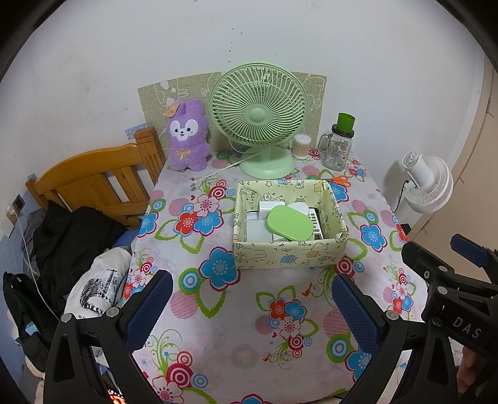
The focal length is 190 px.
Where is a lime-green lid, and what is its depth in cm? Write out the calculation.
Pixel: (286, 222)
Opposite edges: (268, 213), (312, 234)
Size in the image = √((312 - 268)² + (234 - 213)²) = 49 px
True size ≈ 9.3 cm
Depth = focal length × true size / size in the image = 190 × 9.3 / 49 = 36.1 cm
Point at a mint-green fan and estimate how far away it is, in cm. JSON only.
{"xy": [258, 103], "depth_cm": 33.4}
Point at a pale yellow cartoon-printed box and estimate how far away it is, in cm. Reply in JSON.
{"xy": [315, 192], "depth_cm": 40.1}
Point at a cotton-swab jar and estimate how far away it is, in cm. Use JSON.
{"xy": [301, 142], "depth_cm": 55.9}
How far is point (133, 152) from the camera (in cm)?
54.6
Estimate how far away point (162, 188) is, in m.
0.531
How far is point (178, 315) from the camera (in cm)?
30.5
